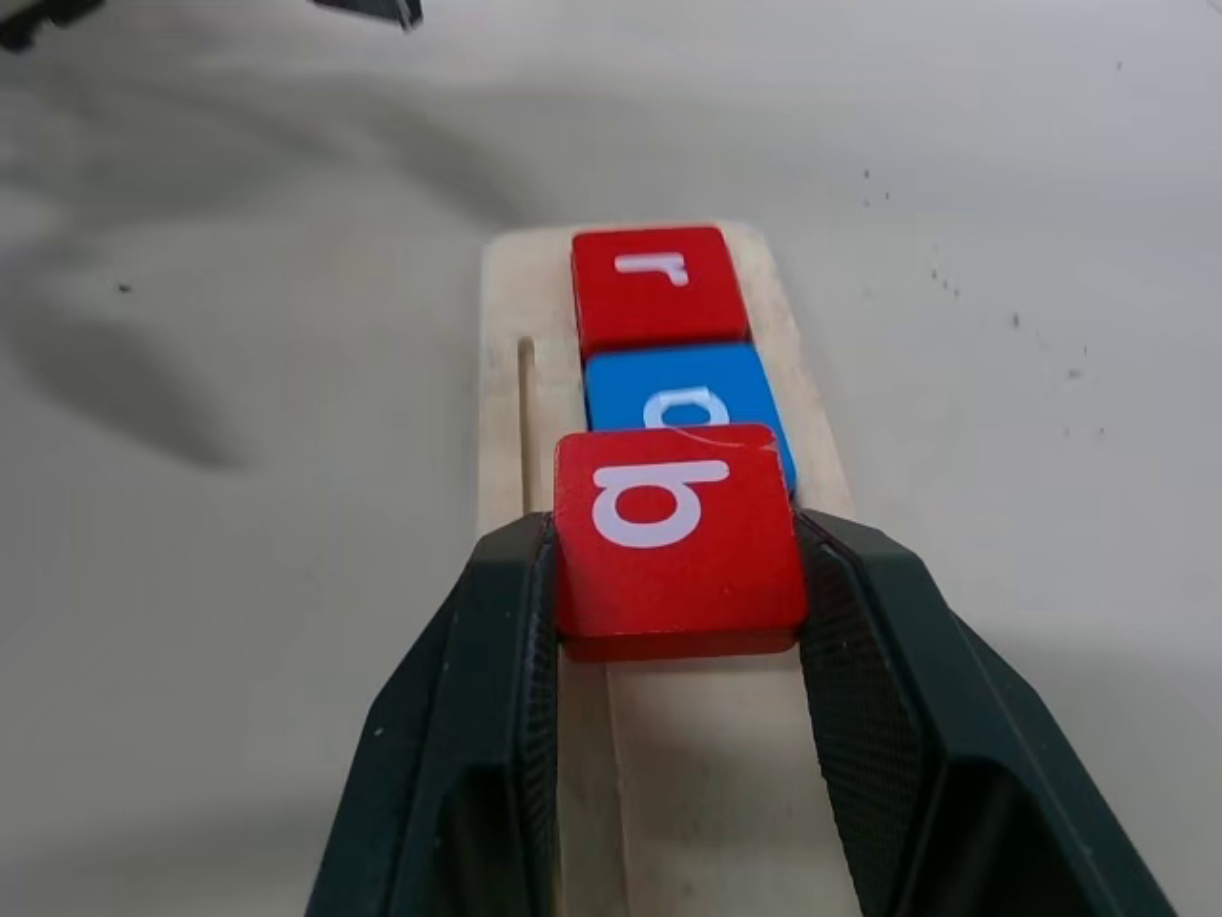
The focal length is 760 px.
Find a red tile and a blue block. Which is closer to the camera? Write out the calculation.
Red tile: at (680, 568), depth ≈ 9.0 cm
Blue block: at (690, 386), depth ≈ 12.3 cm
Compare the depths: 9.0 < 12.3
Closer: red tile
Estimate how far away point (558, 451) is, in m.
0.105
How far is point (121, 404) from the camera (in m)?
0.135
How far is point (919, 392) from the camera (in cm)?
13.8
